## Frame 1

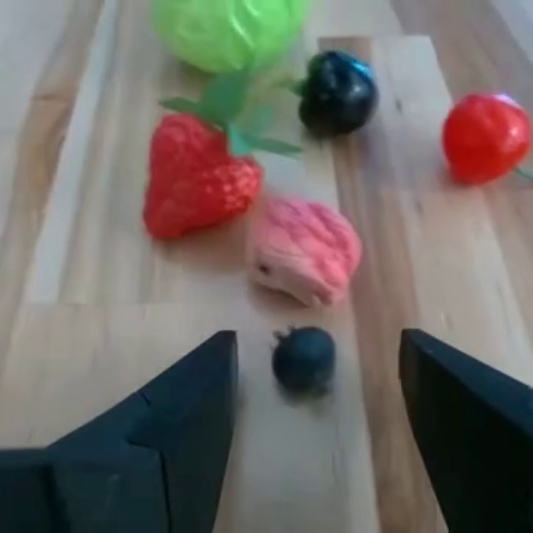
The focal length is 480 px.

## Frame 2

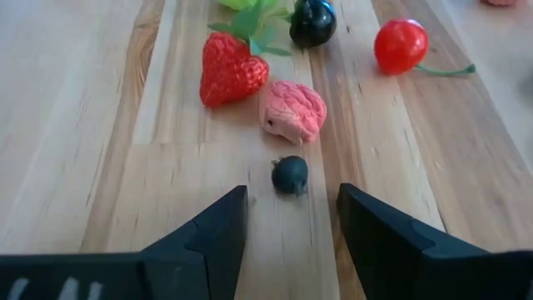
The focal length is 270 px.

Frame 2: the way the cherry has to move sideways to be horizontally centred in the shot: left.
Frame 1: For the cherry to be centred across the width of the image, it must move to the left.
